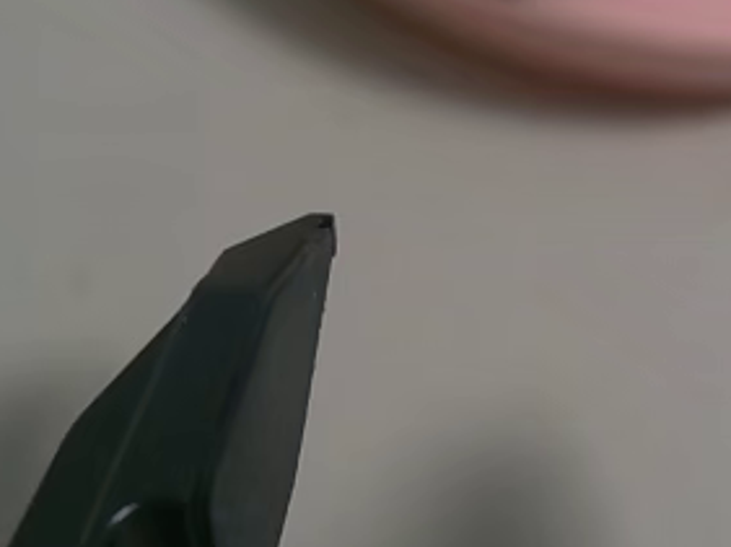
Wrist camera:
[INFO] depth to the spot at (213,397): 3.5 inches
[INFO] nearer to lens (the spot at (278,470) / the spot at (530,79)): the spot at (278,470)
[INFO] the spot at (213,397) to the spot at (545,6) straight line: 5.0 inches
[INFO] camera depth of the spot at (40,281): 6.7 inches
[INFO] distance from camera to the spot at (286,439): 4.2 inches
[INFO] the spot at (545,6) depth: 7.5 inches
